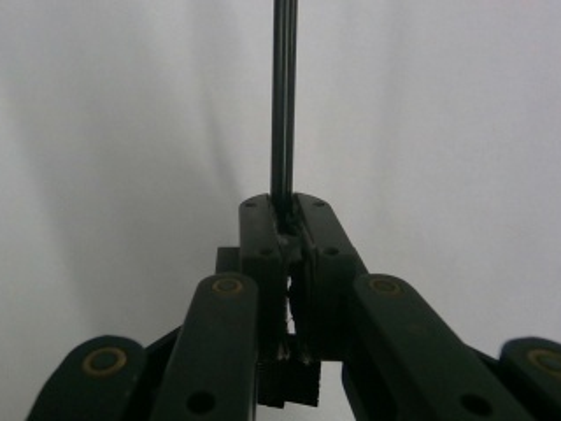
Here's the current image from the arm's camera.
the spot at pixel <28, 35> z-depth ... 16.1 centimeters
3D distance between the spot at pixel <165, 178> and the spot at pixel <28, 35> ... 8.9 centimeters
the spot at pixel <528, 165>–the spot at pixel <523, 149> distance ... 0.8 centimeters
viewer distance to the spot at pixel <528, 165> ... 18.1 centimeters
the spot at pixel <374, 258> camera distance ... 17.9 centimeters
the spot at pixel <523, 149> depth from viewpoint ... 18.0 centimeters
camera-to-spot at pixel <114, 32> distance ... 16.4 centimeters
